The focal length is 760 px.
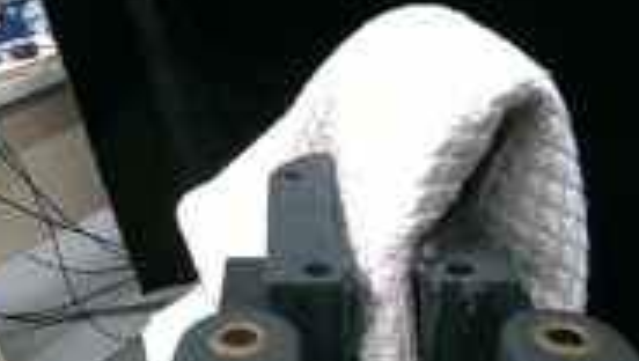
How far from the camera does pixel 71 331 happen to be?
2.06m

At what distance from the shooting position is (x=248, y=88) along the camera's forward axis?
59.67 inches

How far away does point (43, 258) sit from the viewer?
2.48m

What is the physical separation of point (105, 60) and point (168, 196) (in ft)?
1.09

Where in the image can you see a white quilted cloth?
(432, 150)

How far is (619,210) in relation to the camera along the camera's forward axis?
3.860 ft

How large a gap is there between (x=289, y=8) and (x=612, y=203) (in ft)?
2.12

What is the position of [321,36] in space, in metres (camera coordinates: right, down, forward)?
(0.002, -0.260, 1.359)

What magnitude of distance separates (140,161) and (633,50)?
99.8 centimetres

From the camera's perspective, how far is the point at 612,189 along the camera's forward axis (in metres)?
1.17

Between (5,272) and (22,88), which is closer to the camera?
(22,88)

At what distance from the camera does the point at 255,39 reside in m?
1.45

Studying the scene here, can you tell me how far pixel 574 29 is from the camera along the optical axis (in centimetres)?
109.6

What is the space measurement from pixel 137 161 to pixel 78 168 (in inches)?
12.42

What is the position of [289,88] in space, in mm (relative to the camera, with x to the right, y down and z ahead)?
(-58, -178, 1456)

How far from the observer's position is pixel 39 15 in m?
2.03
